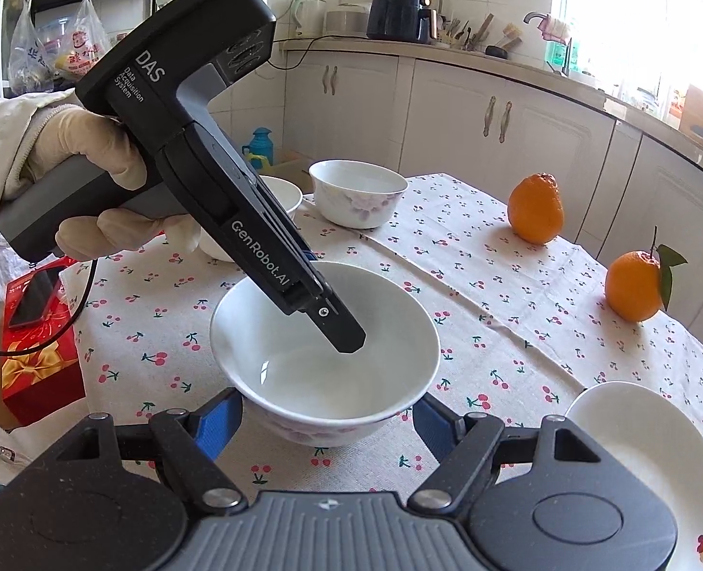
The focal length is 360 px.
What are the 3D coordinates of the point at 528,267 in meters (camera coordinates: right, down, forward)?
(0.209, -0.024, 0.386)

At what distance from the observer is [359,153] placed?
1.55m

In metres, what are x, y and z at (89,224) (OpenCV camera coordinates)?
(-0.131, -0.034, 0.144)

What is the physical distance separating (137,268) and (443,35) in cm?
175.2

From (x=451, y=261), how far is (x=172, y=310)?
27.3 centimetres

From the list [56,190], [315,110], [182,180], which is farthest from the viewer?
[315,110]

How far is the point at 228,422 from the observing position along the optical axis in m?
0.11

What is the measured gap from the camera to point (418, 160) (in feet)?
4.35

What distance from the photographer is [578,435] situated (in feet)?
0.24

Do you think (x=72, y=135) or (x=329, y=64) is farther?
(x=329, y=64)

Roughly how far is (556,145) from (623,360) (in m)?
0.87

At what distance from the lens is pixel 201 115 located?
5.65 inches

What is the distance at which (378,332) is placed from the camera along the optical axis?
0.593 ft

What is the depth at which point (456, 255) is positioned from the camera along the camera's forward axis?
37.9 centimetres

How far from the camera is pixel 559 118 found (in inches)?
33.70

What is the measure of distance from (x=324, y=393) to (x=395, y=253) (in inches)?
8.29

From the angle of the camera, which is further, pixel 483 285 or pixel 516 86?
pixel 516 86

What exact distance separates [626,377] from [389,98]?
52.94 inches

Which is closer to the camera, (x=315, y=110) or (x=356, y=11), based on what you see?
(x=356, y=11)

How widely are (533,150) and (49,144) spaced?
116.5cm

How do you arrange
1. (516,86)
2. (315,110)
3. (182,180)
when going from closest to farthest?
(182,180), (516,86), (315,110)

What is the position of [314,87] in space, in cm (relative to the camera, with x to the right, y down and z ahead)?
(-16.9, -99.5, 159.0)

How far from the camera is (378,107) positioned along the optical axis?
1365 millimetres
